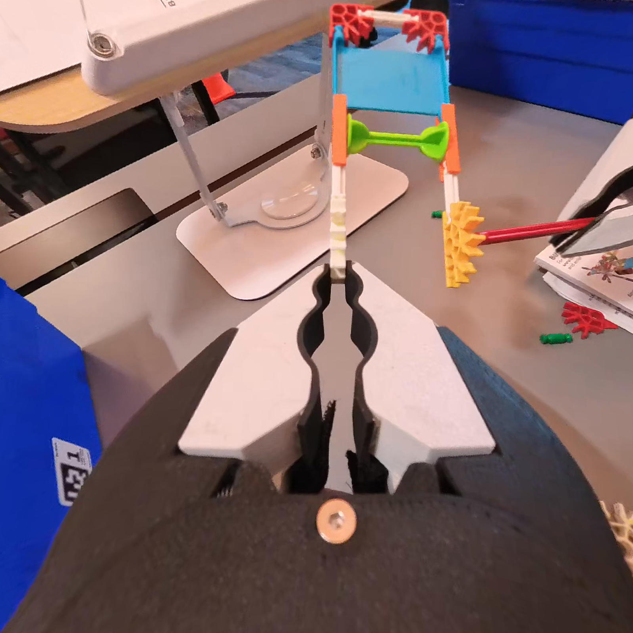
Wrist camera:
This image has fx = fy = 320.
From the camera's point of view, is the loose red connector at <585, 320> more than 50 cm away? no
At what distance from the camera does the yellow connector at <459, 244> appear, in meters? ~0.128 m
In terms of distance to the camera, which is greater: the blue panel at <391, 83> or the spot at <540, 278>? the spot at <540, 278>
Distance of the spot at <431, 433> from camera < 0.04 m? no
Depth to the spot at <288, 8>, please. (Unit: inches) ~7.4 in
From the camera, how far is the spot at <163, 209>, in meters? ~0.398 m
